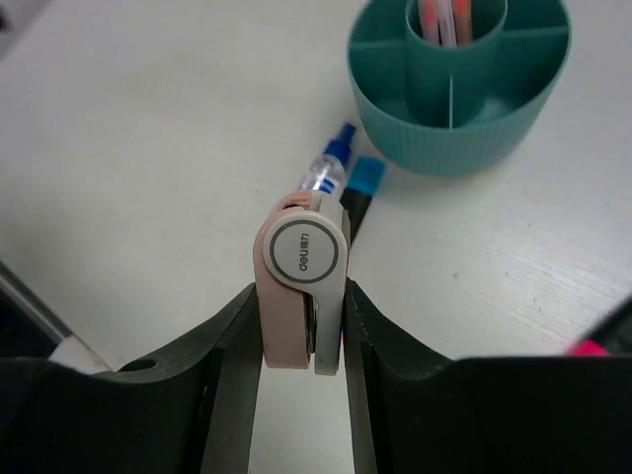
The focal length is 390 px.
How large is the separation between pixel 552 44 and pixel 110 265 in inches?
16.61

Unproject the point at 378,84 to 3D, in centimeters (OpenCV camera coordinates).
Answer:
(4.9, -12.7, 31.7)

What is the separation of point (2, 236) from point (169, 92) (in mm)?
252

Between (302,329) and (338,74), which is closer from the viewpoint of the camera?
(302,329)

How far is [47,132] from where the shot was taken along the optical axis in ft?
1.55

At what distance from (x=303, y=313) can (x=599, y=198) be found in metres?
0.29

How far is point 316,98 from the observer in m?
0.39

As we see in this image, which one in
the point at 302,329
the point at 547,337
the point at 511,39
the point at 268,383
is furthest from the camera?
the point at 268,383

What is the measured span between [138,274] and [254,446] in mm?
196

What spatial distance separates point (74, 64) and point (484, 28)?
0.49 m

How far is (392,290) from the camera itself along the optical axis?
12.67 inches

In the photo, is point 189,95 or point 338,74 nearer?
point 338,74

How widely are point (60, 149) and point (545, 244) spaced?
1.705ft

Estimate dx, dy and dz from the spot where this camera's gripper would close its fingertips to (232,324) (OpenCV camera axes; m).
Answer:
(-0.017, 0.003, -0.048)

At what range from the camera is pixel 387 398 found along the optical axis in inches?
2.36

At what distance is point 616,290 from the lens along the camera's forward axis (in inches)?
11.17

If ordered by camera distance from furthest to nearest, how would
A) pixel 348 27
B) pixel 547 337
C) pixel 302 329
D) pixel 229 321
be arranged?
pixel 348 27, pixel 547 337, pixel 302 329, pixel 229 321

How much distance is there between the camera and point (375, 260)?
0.33m

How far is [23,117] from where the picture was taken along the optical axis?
19.29 inches

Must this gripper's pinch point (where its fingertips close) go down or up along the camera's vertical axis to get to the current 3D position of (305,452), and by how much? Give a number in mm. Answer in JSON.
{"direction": "down", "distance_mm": 147}

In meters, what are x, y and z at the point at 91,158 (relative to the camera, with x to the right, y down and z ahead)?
(-0.259, -0.093, 0.442)

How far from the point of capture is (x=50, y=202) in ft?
1.44

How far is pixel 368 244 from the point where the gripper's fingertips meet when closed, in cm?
19.5

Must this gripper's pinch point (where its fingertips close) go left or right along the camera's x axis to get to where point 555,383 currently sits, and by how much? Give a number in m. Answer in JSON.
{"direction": "right", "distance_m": 0.025}

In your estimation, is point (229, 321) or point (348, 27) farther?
point (348, 27)

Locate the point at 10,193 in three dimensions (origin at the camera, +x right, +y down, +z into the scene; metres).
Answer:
(-0.365, -0.056, 0.458)

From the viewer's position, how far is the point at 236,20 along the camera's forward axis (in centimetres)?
45.0
